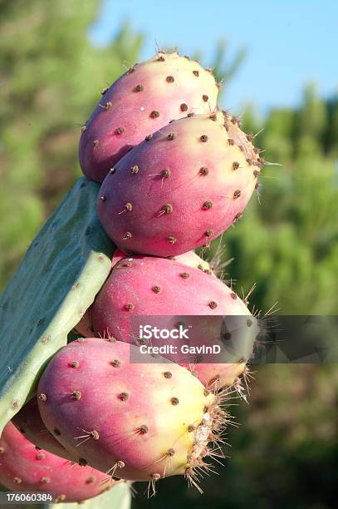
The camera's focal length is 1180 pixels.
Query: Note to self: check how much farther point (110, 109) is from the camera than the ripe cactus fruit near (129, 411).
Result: 9.3 cm.
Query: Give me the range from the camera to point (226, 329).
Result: 49.9 cm.
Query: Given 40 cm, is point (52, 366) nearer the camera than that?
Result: Nope.
